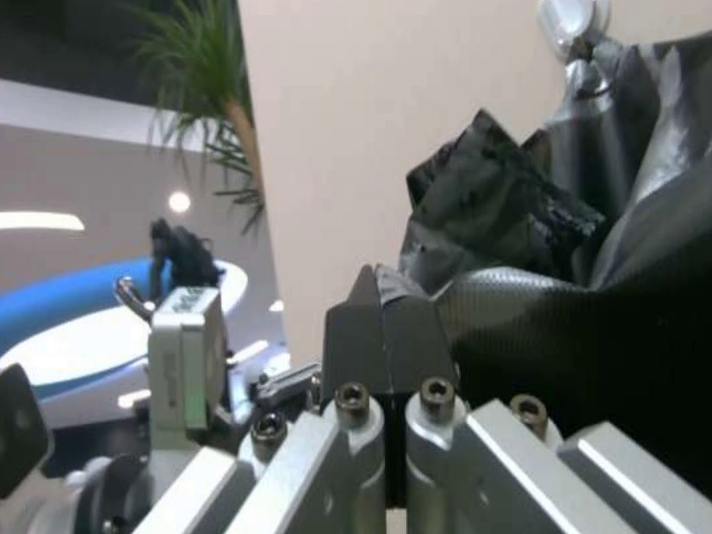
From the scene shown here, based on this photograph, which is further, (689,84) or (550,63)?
(550,63)

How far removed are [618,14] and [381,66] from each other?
0.290 metres

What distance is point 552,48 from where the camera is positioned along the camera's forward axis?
331mm

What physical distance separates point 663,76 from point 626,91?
0.022 meters

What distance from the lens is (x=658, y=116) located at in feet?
0.800

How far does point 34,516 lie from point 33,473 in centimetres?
1.7

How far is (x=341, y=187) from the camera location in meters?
0.610

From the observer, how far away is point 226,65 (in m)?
1.347

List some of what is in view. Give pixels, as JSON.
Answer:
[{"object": "bag", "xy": [625, 328]}]

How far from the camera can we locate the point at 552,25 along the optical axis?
0.322 meters

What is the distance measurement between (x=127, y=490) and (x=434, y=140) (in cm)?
36.0

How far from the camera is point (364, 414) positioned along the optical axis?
93 millimetres

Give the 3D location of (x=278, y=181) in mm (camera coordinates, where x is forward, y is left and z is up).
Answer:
(804, 147, 121)

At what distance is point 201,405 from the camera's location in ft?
0.596

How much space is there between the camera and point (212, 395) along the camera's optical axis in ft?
0.630

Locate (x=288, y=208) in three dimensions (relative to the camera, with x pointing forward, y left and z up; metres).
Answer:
(0.762, 0.121, 0.079)

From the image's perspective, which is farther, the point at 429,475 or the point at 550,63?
the point at 550,63

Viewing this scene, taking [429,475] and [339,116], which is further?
[339,116]
